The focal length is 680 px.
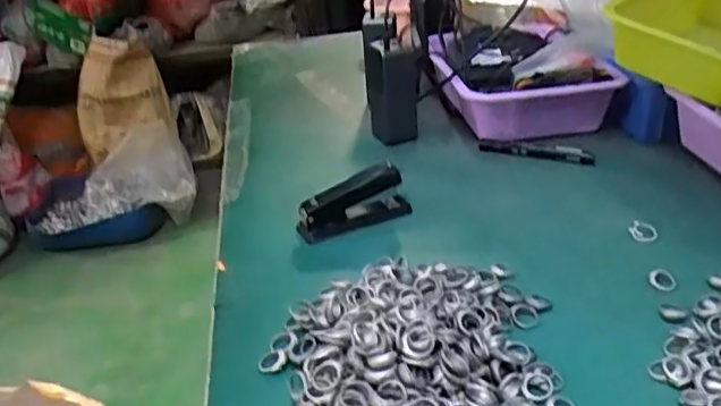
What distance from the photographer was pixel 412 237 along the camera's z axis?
720 mm

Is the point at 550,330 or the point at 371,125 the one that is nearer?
the point at 550,330

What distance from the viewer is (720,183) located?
0.79 m

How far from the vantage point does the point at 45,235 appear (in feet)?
7.72

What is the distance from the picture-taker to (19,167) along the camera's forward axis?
2468mm

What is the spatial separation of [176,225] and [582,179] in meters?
1.73

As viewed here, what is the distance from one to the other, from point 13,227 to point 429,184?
80.77 inches

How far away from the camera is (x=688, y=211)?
28.71 inches

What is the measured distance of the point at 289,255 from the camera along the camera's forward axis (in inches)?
27.74

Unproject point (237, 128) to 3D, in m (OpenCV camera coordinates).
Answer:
(-0.188, -0.114, 1.034)

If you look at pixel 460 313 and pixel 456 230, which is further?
pixel 456 230

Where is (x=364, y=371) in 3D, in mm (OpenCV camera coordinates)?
(3, 118, 475)

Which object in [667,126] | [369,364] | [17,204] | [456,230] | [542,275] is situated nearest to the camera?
[369,364]

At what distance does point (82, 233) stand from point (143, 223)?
247 mm

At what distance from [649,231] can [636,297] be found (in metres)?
0.11

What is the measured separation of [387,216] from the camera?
764 millimetres

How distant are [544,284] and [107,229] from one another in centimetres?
197.2

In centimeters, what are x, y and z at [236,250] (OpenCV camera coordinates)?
(-13.6, 5.2, 74.1)

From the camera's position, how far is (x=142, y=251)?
2.29m

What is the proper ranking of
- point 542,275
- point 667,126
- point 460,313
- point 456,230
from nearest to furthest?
point 460,313 → point 542,275 → point 456,230 → point 667,126

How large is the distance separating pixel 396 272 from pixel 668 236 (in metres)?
0.29

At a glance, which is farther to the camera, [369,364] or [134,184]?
[134,184]

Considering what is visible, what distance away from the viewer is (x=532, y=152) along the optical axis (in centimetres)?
87.0
